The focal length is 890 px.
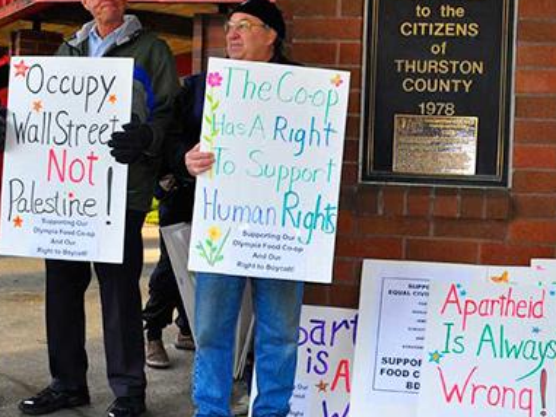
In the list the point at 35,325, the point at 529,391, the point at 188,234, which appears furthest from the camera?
the point at 35,325

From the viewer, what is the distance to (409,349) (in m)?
3.72

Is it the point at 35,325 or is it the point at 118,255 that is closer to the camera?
the point at 118,255

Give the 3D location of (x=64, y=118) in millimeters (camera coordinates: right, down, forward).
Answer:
(-886, -376, 3798)

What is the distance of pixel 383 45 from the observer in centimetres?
399

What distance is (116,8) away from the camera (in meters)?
3.89

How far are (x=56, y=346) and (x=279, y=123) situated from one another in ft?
5.01

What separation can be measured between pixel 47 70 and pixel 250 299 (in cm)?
148

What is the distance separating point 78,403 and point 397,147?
1.87 meters

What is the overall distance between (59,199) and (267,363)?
3.69 ft

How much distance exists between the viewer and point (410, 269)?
378cm

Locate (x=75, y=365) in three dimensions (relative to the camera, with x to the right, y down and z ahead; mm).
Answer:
(-914, 711, 4146)

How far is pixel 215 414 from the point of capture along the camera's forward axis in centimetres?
357

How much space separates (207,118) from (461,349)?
1365 millimetres

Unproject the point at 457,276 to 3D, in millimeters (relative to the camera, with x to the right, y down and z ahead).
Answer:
(751, 285, 3671)

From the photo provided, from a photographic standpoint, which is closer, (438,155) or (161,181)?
(438,155)

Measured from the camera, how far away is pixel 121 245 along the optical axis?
3.73 meters

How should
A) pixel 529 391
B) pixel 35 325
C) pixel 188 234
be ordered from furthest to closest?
pixel 35 325
pixel 188 234
pixel 529 391

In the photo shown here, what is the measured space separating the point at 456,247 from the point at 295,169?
91 centimetres

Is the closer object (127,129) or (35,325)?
(127,129)

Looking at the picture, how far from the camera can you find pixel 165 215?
4993 mm

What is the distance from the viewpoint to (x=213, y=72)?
3.42 metres

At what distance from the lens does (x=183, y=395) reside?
4.46m
